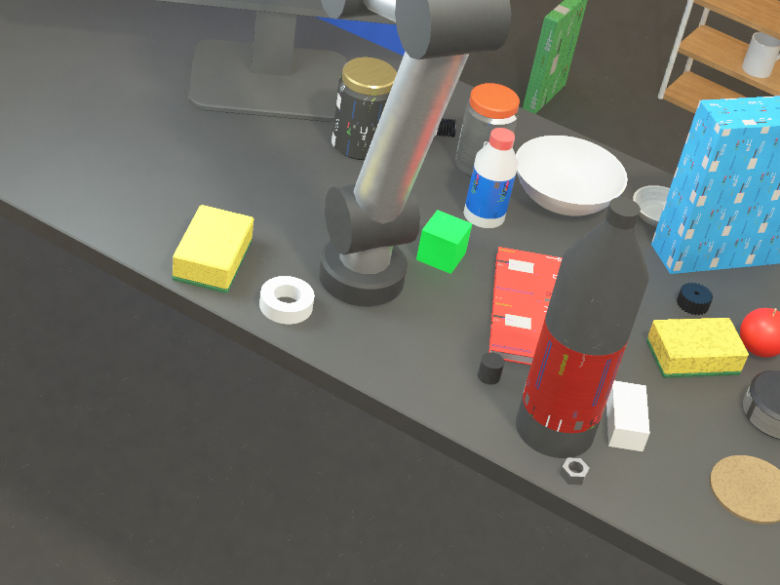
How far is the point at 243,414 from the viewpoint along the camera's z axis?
2.547 metres

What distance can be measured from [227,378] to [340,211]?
107.0 cm

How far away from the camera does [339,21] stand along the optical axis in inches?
108.43

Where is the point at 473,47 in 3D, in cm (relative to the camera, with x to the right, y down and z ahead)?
(8.0, -23.5, 135.0)

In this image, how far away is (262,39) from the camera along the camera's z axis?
194.2 cm

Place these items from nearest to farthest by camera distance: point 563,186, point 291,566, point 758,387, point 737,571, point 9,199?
point 737,571
point 758,387
point 9,199
point 563,186
point 291,566

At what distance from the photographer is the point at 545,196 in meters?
1.793

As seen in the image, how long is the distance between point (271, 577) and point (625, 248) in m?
1.139

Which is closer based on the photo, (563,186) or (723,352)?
(723,352)

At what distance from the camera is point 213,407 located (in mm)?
2551

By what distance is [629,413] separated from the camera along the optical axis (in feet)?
5.053

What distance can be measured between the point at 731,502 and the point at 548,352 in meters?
0.264

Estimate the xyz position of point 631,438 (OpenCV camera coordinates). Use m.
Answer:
(0.262, 0.158, 1.530)

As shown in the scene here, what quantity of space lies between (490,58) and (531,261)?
1.925 meters

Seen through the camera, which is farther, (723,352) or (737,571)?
(723,352)

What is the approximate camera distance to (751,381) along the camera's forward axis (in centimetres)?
160.7

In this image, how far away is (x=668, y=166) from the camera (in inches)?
131.26
